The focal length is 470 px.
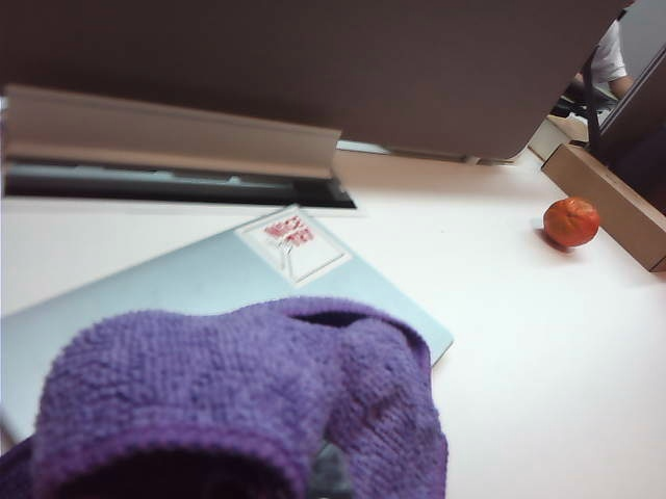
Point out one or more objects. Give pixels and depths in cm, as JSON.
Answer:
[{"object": "laptop", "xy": [199, 286], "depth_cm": 39.1}, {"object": "purple rag", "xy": [240, 406], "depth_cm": 9.0}, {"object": "orange fruit", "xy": [571, 220], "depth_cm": 70.7}]

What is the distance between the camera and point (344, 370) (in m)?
0.113

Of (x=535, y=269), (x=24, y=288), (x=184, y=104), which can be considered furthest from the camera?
(x=535, y=269)

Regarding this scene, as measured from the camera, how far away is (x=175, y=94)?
53.4 centimetres

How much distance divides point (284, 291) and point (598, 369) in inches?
15.06

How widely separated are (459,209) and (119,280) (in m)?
0.506

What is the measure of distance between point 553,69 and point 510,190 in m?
0.209

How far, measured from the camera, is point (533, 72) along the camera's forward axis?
72.3cm

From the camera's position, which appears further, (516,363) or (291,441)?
(516,363)

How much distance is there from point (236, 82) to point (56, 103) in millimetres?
186

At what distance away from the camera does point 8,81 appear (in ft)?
1.507

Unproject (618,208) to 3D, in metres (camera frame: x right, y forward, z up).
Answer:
(0.497, 0.854, 0.076)

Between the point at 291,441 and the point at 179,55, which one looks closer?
the point at 291,441

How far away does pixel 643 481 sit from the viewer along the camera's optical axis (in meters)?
0.443

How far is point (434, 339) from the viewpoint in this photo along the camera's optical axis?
449 millimetres

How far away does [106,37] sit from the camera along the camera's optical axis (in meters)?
0.464

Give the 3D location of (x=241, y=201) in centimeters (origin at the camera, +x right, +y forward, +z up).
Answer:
(-11.3, 53.5, 5.6)

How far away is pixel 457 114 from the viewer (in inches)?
28.87
